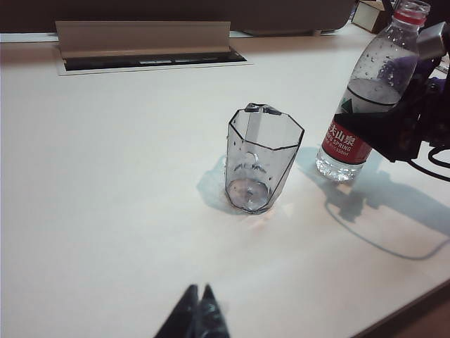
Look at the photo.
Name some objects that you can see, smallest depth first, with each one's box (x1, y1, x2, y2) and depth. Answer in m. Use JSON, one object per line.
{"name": "clear glass cup", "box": [226, 104, 304, 213], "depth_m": 0.388}
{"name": "cardboard box", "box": [352, 1, 389, 34], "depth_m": 1.062}

